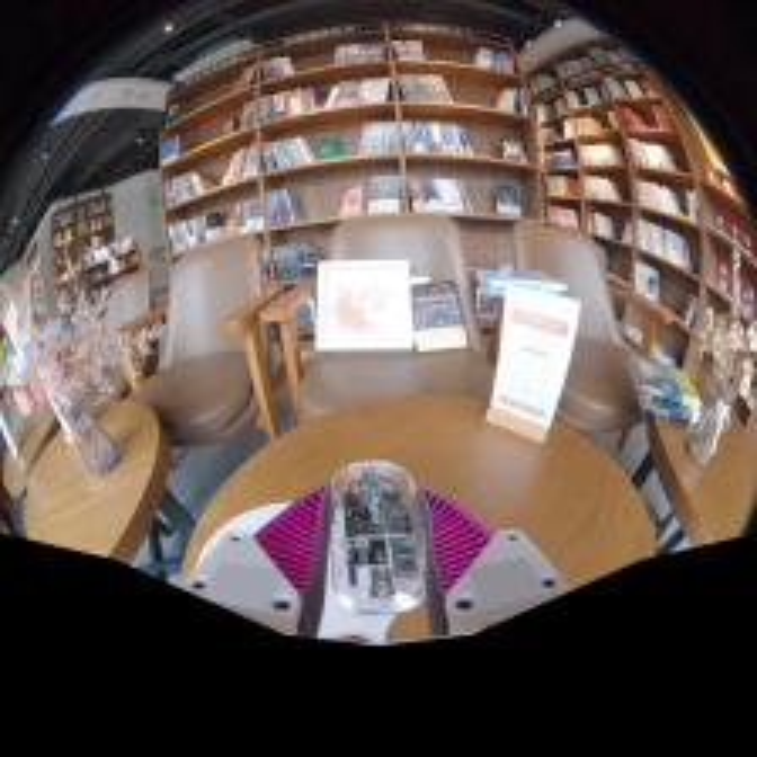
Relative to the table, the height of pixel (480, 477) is 0.0 in.
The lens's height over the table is 12.2 in.
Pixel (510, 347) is 5.2 in above the table.
